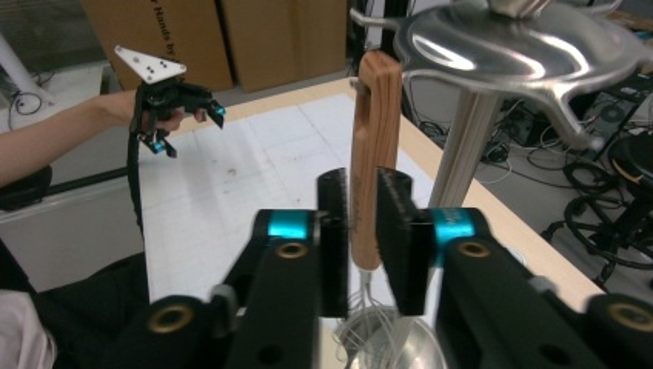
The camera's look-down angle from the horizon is 45°.
